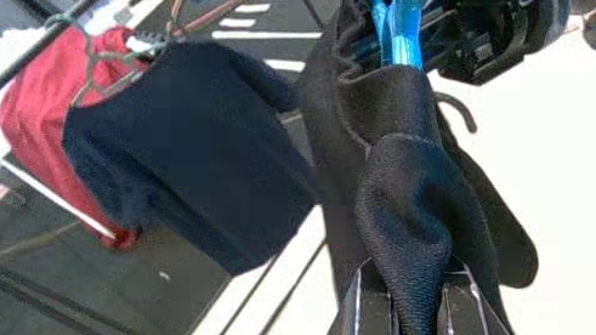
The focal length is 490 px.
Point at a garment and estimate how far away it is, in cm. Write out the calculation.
Location: (183, 165)
Opposite edges: (145, 72), (270, 256)
Apparent size = √((270 - 145)² + (256 - 72)²) = 222 px
Real size ≈ 43.6 cm
Depth = focal length · real size / apparent size = 490 · 43.6 / 222 = 96.2 cm
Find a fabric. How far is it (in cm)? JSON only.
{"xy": [409, 204], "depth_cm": 9.0}
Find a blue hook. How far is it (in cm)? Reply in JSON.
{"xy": [393, 22], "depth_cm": 13.8}
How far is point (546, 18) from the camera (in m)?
0.205
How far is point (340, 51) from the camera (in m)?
0.154
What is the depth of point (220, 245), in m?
1.004
